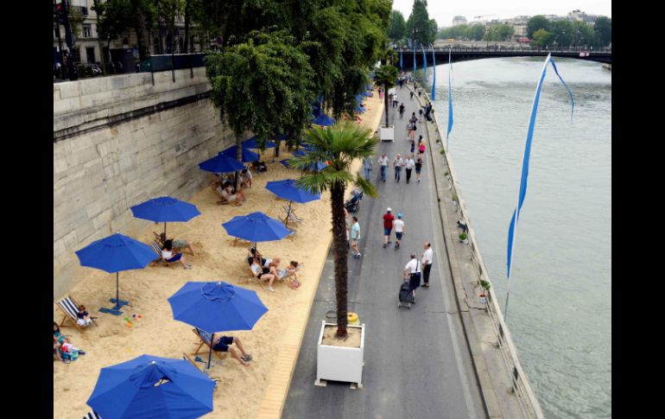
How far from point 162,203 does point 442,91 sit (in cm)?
6862

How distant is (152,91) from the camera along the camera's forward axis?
782 inches

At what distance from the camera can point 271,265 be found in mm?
15984

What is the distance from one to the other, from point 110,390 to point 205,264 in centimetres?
860

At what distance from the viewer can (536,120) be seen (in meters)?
51.4

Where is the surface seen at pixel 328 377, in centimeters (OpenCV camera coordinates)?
(-8, 351, 1125)

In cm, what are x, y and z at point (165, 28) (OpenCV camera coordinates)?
(-1609, -1738, 5175)

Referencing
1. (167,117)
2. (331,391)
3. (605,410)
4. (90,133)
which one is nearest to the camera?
(331,391)

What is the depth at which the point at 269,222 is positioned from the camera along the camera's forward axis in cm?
1633

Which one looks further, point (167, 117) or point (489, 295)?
point (167, 117)

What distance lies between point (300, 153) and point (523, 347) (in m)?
14.4

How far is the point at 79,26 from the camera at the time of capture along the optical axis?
42625 millimetres

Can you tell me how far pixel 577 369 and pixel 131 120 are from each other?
15993 millimetres

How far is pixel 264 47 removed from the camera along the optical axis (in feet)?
67.2

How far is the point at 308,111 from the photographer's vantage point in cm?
2283

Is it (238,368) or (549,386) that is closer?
(238,368)

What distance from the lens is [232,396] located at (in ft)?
35.2

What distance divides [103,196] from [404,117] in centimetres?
3539

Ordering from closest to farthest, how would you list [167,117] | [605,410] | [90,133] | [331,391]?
[331,391] < [605,410] < [90,133] < [167,117]

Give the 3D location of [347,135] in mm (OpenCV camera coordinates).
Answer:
(307, -1507, 10906)

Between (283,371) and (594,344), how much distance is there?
32.9 ft

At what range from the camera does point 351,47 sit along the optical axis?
27.8 metres

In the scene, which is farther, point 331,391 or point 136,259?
point 136,259
